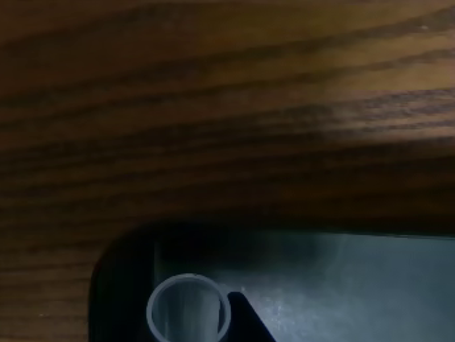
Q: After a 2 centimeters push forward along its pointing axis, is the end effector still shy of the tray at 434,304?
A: yes
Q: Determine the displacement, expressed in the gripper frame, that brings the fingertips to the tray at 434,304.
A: right by 8.1 centimeters, down by 3.3 centimeters, forward by 4.1 centimeters
